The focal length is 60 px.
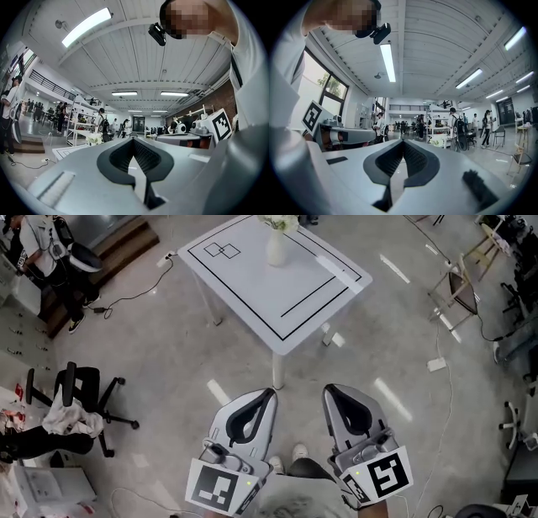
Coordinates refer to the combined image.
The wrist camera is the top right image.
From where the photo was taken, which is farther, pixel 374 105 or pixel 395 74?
pixel 374 105

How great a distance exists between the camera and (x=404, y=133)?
15.597 ft

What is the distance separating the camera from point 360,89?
2.667m

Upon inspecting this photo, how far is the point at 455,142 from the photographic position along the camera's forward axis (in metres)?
1.429

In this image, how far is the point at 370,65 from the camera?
165.2 centimetres

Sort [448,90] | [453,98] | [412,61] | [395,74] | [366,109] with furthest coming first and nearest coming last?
[453,98] > [448,90] > [366,109] > [395,74] > [412,61]

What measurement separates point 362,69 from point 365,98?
174.8 cm

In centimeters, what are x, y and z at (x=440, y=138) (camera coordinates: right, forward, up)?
(37.8, 58.0, -32.0)

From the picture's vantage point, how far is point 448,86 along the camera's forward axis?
227.0 cm

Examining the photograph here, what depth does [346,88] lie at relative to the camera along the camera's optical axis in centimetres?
202.6

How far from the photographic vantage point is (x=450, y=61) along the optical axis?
1372mm

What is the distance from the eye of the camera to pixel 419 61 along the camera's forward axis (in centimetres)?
155.6

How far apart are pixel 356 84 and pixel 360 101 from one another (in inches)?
32.39

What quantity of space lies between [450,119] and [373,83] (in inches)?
129.78

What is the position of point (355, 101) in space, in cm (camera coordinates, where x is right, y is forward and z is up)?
(-213.5, 233.8, 27.0)

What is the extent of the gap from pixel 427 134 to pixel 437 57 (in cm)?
315.8

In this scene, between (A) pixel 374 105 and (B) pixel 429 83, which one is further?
(A) pixel 374 105

